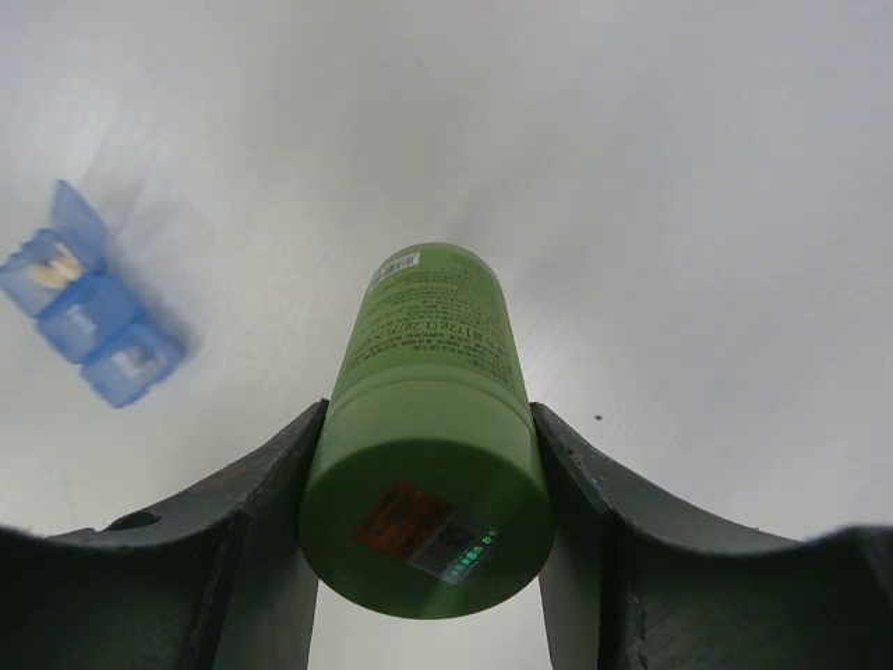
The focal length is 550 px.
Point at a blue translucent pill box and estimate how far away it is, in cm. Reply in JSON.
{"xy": [60, 279], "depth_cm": 26.9}
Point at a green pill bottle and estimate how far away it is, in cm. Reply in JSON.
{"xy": [426, 517], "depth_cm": 10.3}
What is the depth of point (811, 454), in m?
0.304
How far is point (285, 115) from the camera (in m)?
0.259
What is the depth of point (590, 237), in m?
0.275
